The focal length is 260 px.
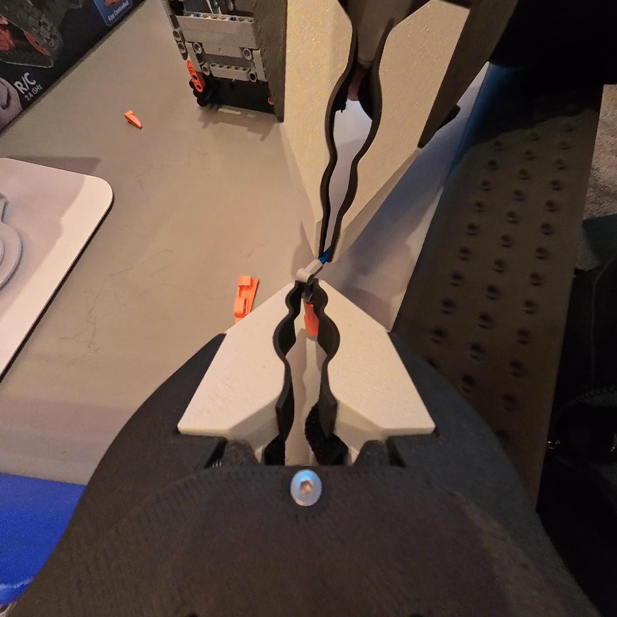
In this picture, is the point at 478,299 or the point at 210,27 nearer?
the point at 478,299

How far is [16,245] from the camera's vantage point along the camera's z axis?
0.737 feet

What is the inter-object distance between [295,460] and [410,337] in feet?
0.35

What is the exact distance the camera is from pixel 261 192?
0.24m

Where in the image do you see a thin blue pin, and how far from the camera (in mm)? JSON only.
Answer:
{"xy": [324, 259], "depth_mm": 146}

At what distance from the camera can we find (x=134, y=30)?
0.34 metres

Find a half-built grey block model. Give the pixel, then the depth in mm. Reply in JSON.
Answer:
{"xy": [223, 60], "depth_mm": 234}

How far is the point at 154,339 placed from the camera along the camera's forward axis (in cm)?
19.8

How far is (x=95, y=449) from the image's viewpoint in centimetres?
17.5

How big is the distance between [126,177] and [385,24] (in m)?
0.26

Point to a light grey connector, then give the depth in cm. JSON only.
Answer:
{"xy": [308, 271], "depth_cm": 14.0}

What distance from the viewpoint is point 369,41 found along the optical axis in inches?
4.26

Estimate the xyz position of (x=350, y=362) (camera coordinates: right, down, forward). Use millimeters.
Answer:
(13, 17, 82)

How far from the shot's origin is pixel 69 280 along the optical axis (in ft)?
0.72

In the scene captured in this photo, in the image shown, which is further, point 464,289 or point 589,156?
point 589,156

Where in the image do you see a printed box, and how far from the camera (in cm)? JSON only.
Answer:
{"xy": [30, 57], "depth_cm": 28.2}

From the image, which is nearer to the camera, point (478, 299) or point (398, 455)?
point (398, 455)

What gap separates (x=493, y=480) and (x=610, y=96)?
2.04 m

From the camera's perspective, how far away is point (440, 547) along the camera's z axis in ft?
0.14

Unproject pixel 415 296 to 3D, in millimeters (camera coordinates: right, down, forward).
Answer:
(75, -9, 181)

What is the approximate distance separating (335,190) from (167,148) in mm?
180
